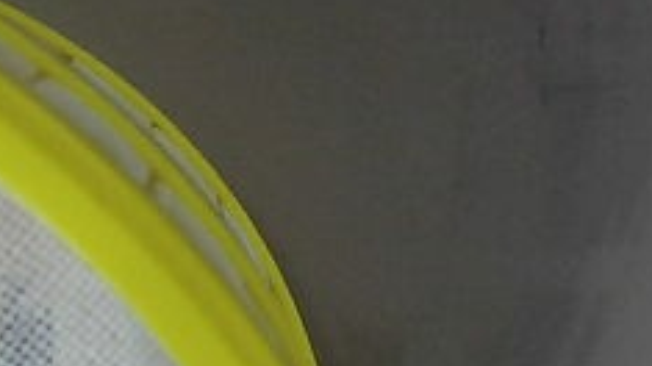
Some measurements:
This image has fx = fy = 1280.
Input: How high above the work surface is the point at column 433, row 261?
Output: Measured up from the work surface, the point at column 433, row 261 is at 0.0 centimeters.
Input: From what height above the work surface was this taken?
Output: The lens's height over the work surface is 24.3 centimeters.
